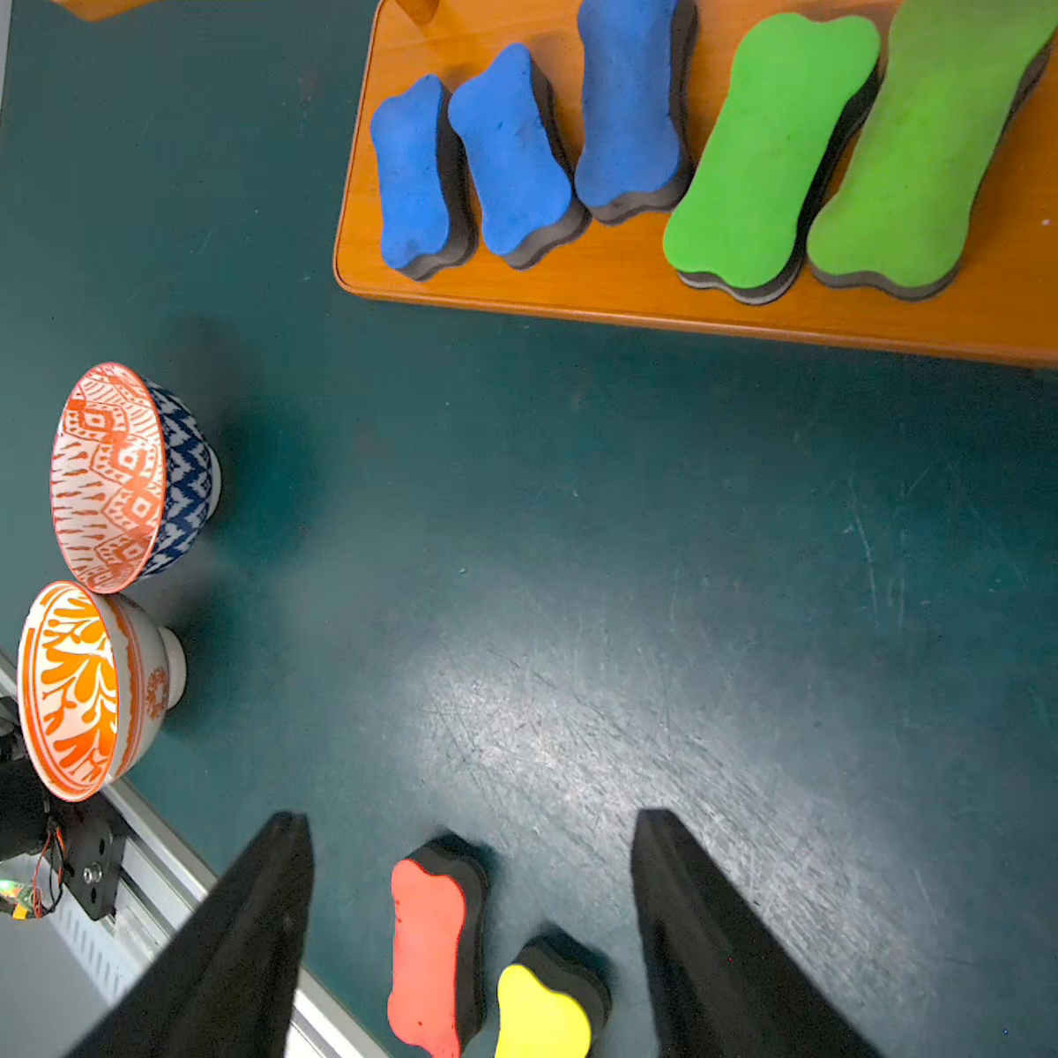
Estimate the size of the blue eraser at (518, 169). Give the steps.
Actual size ≈ 7.1 cm
Opposite edges: (488, 68), (544, 253)
Apparent size = √((544 − 488)² + (253 − 68)²) = 193 px
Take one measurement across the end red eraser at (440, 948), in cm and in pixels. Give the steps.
Actual size ≈ 3.6 cm
Opposite edges: (394, 947), (479, 950)
Apparent size = √((479 − 394)² + (950 − 947)²) = 85 px
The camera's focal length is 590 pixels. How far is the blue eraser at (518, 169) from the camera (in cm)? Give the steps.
Distance from the camera = focal length × actual size ÷ apparent size = 590 × 7.1 ÷ 193 = 21.7 cm
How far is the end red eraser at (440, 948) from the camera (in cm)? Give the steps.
Distance from the camera = focal length × actual size ÷ apparent size = 590 × 3.6 ÷ 85 = 25.0 cm
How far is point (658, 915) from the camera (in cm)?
8.3
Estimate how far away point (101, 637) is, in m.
0.373
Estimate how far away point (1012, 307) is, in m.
0.167
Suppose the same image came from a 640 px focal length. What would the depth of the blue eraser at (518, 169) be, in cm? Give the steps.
Distance from the camera = focal length × actual size ÷ apparent size = 640 × 7.1 ÷ 193 = 23.5 cm
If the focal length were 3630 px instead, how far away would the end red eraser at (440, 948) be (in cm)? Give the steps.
Distance from the camera = focal length × actual size ÷ apparent size = 3630 × 3.6 ÷ 85 = 153.7 cm
